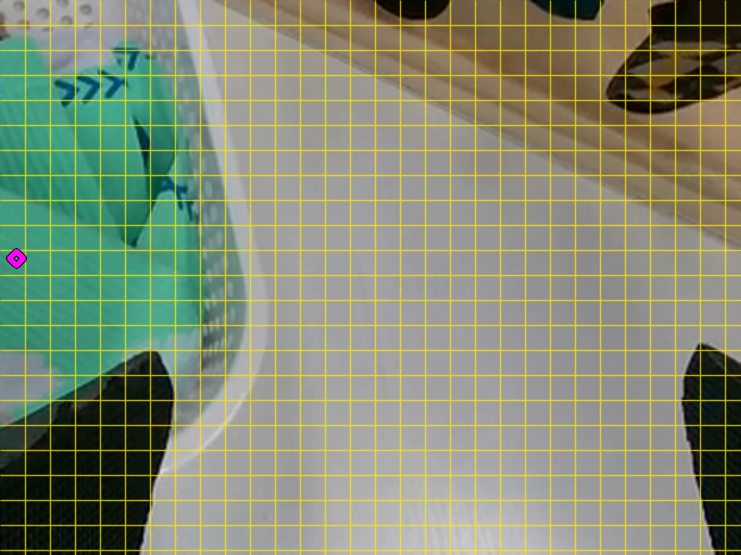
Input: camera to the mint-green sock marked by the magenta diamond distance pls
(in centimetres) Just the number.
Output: 34.4
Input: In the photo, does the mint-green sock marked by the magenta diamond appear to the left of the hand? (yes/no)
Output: yes
